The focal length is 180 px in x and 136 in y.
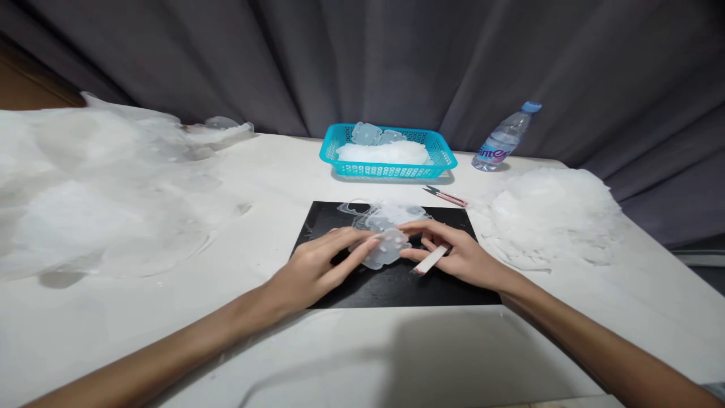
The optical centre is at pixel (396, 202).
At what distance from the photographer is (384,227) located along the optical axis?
30.6 cm

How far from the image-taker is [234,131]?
416 millimetres

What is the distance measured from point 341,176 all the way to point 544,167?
1.341 ft

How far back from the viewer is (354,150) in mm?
434

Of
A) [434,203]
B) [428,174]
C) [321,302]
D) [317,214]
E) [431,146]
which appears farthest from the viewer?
[431,146]

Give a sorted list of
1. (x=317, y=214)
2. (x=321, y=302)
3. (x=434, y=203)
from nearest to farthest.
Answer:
(x=321, y=302) < (x=317, y=214) < (x=434, y=203)

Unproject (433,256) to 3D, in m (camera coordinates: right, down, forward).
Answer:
(0.044, 0.086, 0.217)

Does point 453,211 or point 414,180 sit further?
point 414,180

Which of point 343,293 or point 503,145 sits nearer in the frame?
point 343,293

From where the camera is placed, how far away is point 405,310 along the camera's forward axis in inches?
8.35

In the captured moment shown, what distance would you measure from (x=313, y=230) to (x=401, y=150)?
29.4 cm

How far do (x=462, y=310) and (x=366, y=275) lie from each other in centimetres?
13.5

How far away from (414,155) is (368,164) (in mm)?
121

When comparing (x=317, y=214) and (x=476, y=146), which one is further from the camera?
(x=476, y=146)

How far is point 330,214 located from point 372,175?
0.479 ft

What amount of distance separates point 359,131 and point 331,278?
1.429 ft

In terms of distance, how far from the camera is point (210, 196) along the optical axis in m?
0.309

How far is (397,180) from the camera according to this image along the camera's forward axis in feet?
1.355

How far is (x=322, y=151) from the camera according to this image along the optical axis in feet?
1.152

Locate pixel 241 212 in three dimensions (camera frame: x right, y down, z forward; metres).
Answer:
(-0.252, 0.021, 0.297)

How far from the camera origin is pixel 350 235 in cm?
18.9

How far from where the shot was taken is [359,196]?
0.354 meters

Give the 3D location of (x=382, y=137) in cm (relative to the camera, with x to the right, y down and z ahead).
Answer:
(-3.6, -22.6, 47.6)
